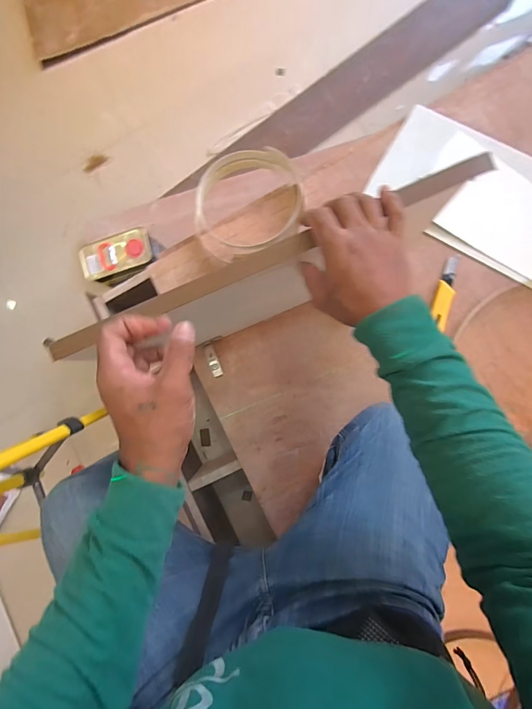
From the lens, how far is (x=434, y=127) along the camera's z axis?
69.0 centimetres

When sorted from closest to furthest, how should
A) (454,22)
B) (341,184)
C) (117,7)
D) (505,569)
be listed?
1. (505,569)
2. (341,184)
3. (454,22)
4. (117,7)

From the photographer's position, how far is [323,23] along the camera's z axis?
1.039 meters

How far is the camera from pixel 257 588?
1.445 feet

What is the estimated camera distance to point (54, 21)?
113.3cm

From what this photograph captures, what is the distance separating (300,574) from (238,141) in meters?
1.069

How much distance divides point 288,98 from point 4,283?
119.2 cm

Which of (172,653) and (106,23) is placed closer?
(172,653)

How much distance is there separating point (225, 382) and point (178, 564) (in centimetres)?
33.3

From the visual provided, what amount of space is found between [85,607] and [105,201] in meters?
1.150

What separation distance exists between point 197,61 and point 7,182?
787mm

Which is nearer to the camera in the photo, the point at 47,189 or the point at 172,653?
the point at 172,653

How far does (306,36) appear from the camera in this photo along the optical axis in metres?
1.050

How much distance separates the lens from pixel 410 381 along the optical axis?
315 mm

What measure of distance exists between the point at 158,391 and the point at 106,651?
188 millimetres

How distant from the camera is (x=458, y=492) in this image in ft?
1.004

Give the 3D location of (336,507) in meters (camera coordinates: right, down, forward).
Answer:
(0.097, 0.211, 0.496)

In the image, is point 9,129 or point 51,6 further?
point 9,129

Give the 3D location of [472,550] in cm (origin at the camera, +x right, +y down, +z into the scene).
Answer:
(17.5, 16.6, 30.6)

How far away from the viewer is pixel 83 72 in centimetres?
119.5

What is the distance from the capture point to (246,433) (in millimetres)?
720

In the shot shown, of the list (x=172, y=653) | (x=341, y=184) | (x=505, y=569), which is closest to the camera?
(x=505, y=569)

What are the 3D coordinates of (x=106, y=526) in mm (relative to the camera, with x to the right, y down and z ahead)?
(-124, 134, 281)
